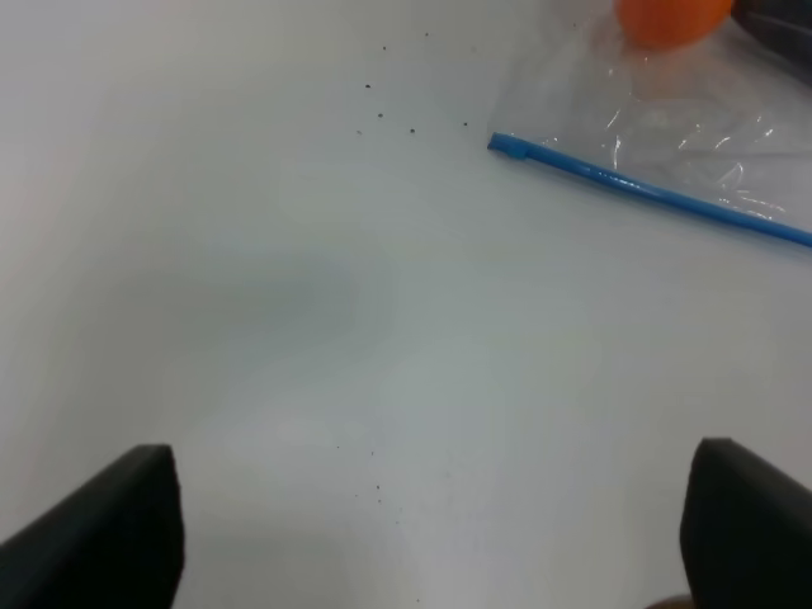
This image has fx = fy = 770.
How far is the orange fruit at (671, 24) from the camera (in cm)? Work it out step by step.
True size ≈ 6.6 cm
Opposite edges: (621, 24), (720, 24)
Size in pixels = 720 − 621 = 99 px
Depth = focal length × true size ÷ size in pixels = 770 × 6.6 ÷ 99 = 51.3 cm
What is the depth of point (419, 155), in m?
0.49
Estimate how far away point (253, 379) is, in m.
0.41
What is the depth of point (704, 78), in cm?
52.6
